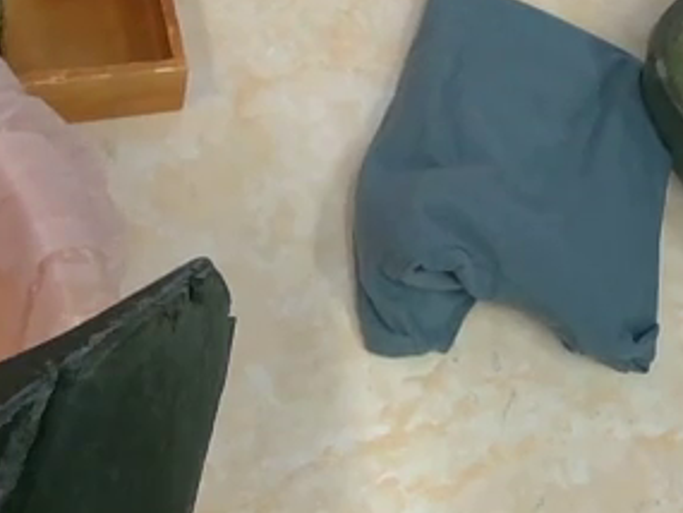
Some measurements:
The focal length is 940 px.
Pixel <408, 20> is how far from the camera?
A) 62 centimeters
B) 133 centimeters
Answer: A)
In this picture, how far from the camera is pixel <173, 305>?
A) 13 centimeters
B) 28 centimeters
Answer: A)
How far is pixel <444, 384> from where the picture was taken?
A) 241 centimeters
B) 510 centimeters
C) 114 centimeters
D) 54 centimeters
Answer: D)
